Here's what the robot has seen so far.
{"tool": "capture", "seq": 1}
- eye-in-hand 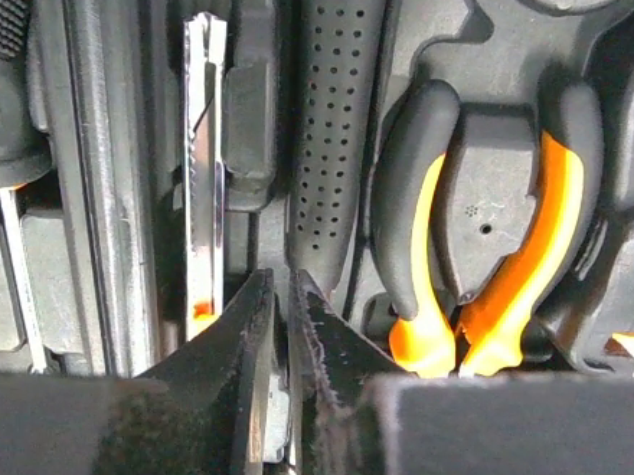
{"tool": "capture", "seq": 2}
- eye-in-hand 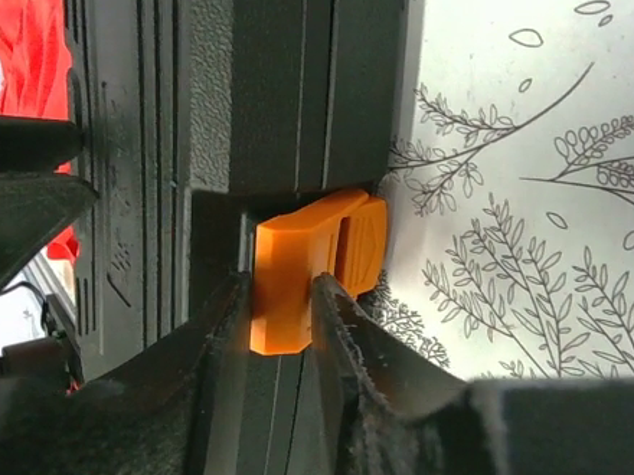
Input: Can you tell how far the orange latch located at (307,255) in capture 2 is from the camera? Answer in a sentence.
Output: In camera coordinates, the orange latch located at (307,255) in capture 2 has a depth of 14.1 centimeters.
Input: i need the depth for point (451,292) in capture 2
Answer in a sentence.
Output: The distance from the camera to point (451,292) in capture 2 is 16.7 centimeters.
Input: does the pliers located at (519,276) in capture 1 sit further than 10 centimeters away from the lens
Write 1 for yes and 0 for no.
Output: 1
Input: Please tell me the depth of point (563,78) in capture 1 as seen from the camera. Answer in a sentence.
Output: Point (563,78) in capture 1 is at a depth of 14.8 centimeters.
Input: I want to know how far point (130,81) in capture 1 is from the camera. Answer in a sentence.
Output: The image puts point (130,81) in capture 1 at a depth of 12.3 centimeters.
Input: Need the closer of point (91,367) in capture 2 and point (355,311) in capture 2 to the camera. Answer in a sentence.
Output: Out of point (91,367) in capture 2 and point (355,311) in capture 2, closest to the camera is point (355,311) in capture 2.
